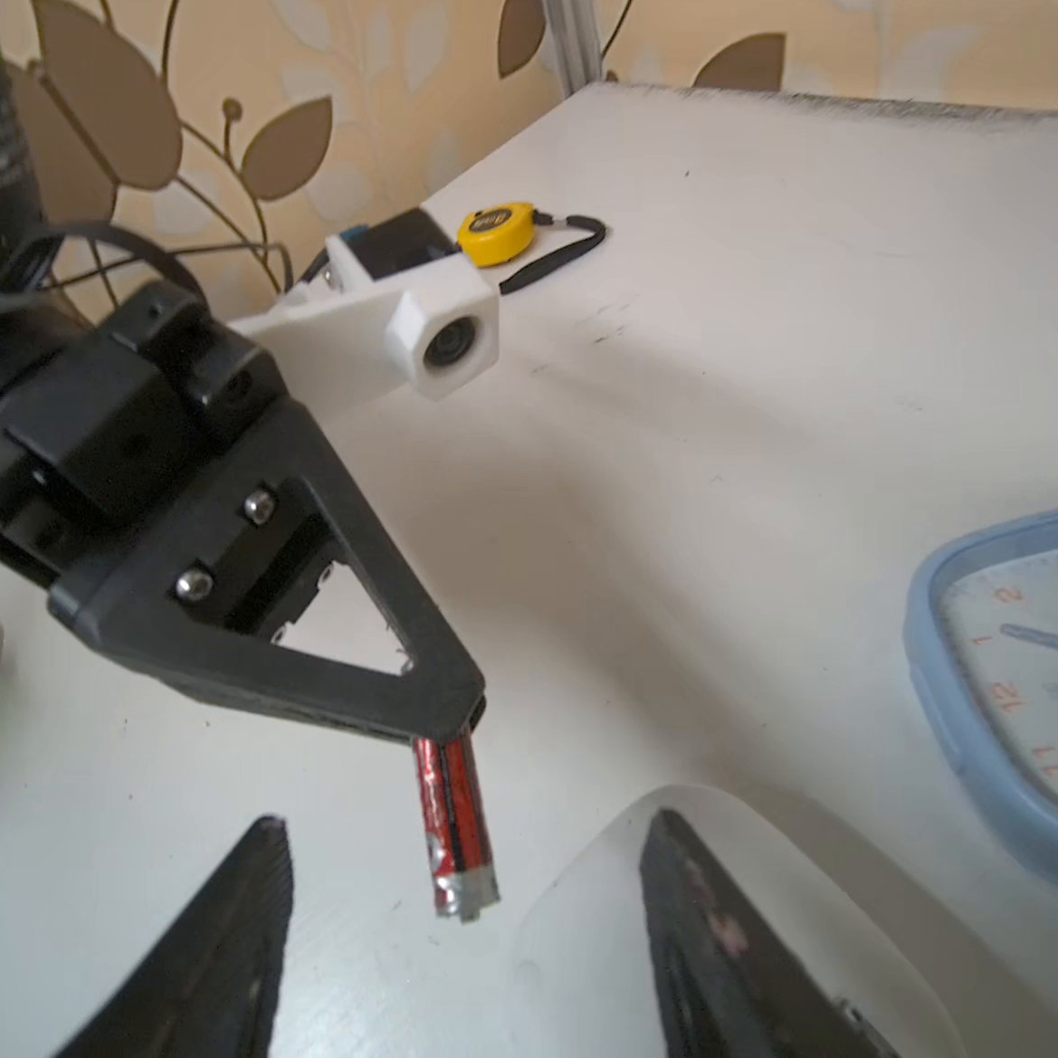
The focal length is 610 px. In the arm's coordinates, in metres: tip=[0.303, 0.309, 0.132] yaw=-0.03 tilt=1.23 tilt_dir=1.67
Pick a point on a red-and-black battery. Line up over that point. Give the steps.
Red-and-black battery: at (455, 824)
Spot straight below the gripper: (569, 953)
Error right in the image ~ -0.011 m
Error up in the image ~ 0.014 m
Image right, in the arm's axes = (cos(yaw), sin(yaw)) = (cos(-0.03), sin(-0.03)) = (1.000, -0.030)
Image up, in the arm's axes = (-sin(yaw), cos(yaw)) = (0.030, 1.000)
Move = error right * image right + error up * image up = -0.011 * (1.000, -0.030) + 0.014 * (0.030, 1.000) = (-0.011, 0.014) m
Target = tip + move = (0.303, 0.309) + (-0.011, 0.014) = (0.292, 0.323) m
Distance to move = sqrt((-0.011)**2 + 0.014**2) = 0.018 m
Lined up to begin with (within 0.02 m)? 0.018 < 0.02, so yes
